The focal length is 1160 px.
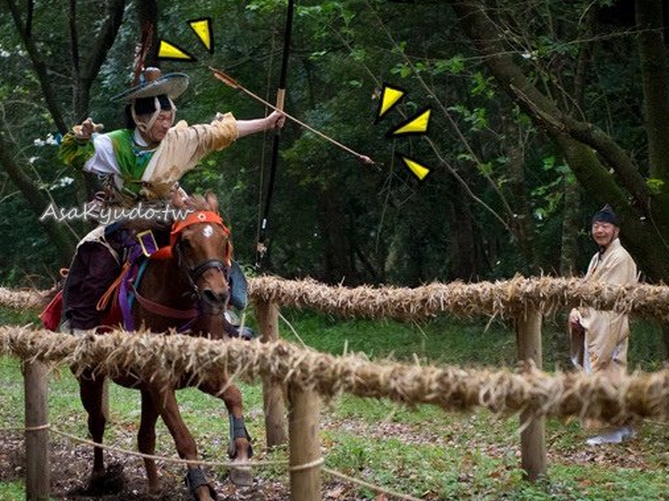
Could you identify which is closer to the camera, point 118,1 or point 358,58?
point 358,58

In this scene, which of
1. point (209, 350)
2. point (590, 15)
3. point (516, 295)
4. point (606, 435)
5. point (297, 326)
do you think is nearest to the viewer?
point (209, 350)

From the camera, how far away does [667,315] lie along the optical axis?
7.91 meters

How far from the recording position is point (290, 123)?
22.9 metres

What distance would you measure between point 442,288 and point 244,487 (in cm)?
205

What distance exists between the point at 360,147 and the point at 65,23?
26.0ft

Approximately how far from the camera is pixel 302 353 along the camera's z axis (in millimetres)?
5461

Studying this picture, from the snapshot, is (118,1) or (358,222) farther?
(358,222)

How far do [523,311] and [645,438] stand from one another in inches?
124

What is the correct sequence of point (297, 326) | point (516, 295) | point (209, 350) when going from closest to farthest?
1. point (209, 350)
2. point (516, 295)
3. point (297, 326)

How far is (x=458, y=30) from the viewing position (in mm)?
17056

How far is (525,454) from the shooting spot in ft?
25.0

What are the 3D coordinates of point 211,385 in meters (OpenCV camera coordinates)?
(-0.80, 0.89, 7.60)

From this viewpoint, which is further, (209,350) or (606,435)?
(606,435)

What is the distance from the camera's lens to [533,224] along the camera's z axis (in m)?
17.0

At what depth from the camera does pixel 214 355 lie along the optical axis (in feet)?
19.6

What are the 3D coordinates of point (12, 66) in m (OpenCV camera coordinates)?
(-7.31, -4.18, 26.29)

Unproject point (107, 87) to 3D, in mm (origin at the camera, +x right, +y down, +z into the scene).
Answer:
(-4544, -3263, 23208)

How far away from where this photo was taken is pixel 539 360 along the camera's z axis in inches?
307

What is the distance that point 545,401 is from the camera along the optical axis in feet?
14.8

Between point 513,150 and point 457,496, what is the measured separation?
31.1 feet

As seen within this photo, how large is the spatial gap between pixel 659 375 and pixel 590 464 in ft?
17.3

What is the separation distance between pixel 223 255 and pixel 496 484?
92.3 inches
